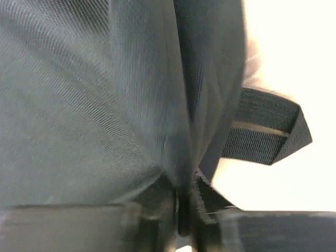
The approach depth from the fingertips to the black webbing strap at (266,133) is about 0.026 meters.
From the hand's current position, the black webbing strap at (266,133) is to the right.
